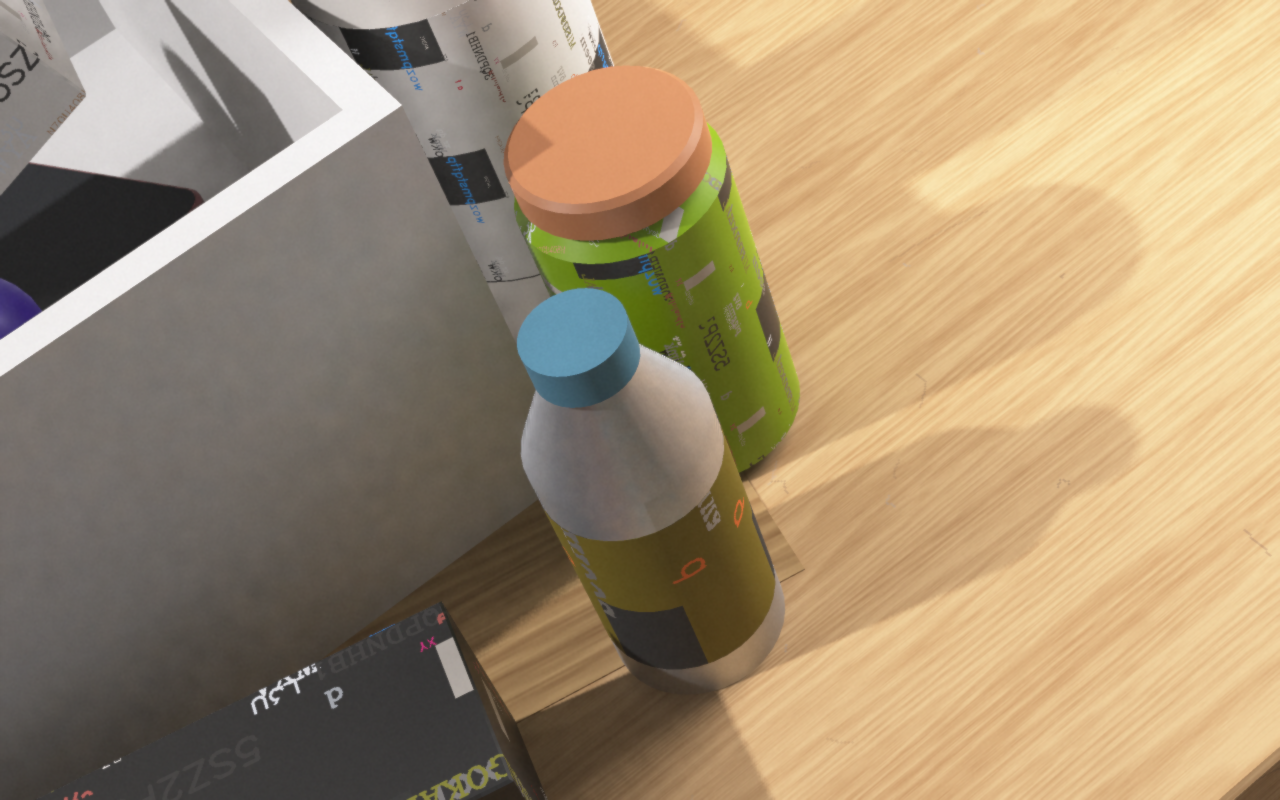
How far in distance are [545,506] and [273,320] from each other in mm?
94

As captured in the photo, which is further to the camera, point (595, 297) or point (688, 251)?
point (688, 251)

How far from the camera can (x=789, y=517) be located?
641 millimetres

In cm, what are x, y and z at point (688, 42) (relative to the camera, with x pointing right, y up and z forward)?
(1.9, 14.3, 80.0)

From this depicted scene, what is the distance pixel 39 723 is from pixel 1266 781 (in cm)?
35.5

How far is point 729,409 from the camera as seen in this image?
627mm

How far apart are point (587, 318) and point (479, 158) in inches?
5.25

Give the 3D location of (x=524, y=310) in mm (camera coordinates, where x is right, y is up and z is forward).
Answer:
(-40, 31, 694)

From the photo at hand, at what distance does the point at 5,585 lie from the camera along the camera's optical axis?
562mm

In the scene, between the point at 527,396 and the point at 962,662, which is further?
the point at 527,396

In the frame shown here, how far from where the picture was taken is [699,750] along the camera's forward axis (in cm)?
59.7

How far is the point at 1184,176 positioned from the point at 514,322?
23.6 centimetres

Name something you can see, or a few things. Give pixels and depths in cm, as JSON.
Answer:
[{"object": "jar", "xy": [656, 237], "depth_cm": 56.9}]

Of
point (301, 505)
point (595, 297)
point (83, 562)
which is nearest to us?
point (595, 297)

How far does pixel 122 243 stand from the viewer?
796 mm

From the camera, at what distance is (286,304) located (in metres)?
0.564

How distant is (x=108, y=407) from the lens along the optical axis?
548 millimetres

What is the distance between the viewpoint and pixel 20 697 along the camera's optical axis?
0.588 metres
